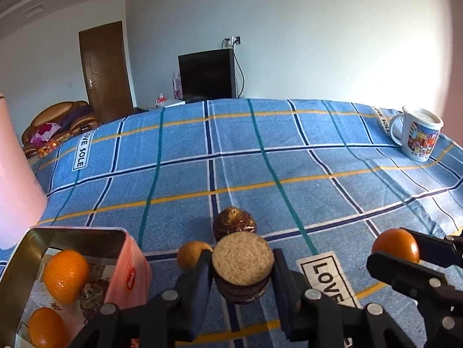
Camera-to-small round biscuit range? ~4.2 in
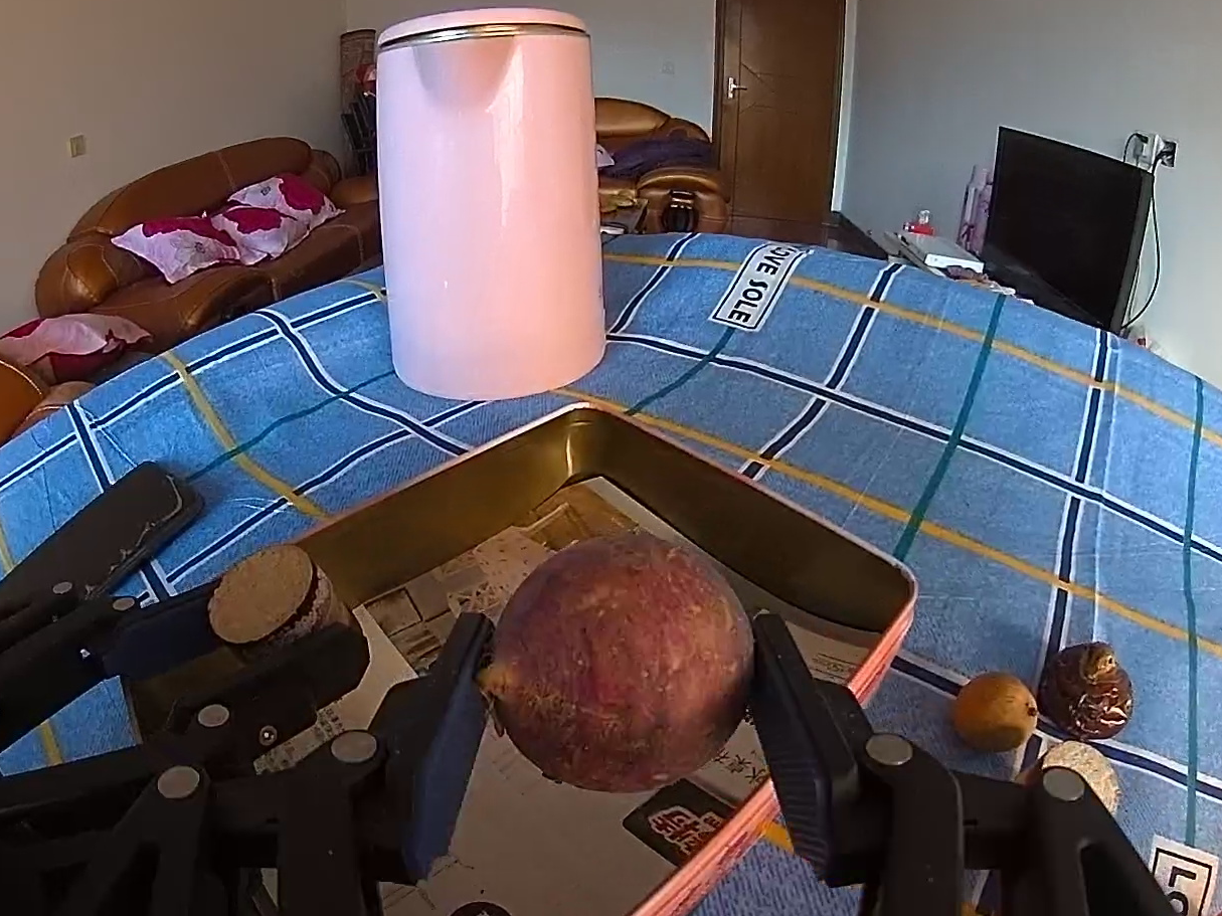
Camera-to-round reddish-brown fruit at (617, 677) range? ~3.6 in
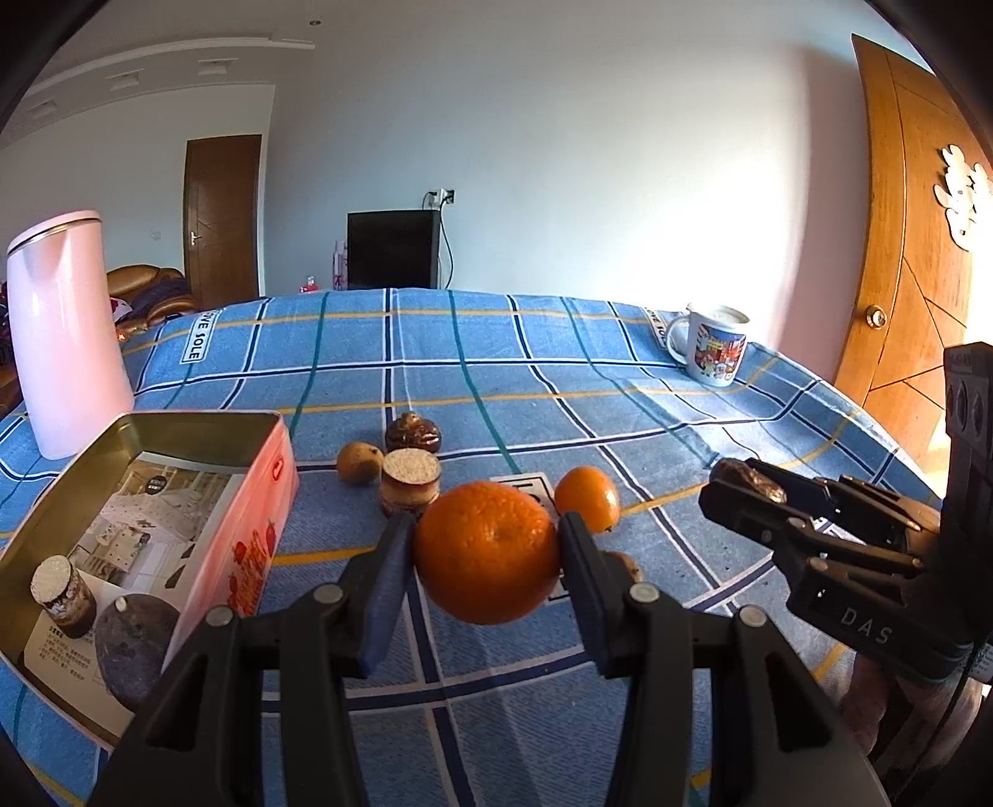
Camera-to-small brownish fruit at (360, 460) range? ~8.5 in
